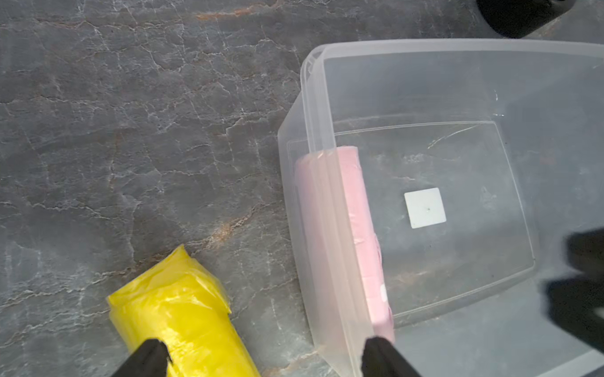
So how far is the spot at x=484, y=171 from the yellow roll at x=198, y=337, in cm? 31.1
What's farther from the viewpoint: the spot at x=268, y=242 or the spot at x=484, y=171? spot at x=484, y=171
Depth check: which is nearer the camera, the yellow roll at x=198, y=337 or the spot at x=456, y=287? yellow roll at x=198, y=337
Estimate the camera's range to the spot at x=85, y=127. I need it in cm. 18.8
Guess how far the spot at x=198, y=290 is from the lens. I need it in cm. 16.5
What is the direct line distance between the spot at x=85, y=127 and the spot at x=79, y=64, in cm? 4.5
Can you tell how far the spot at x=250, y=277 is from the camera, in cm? 21.9
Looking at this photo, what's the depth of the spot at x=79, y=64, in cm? 19.2
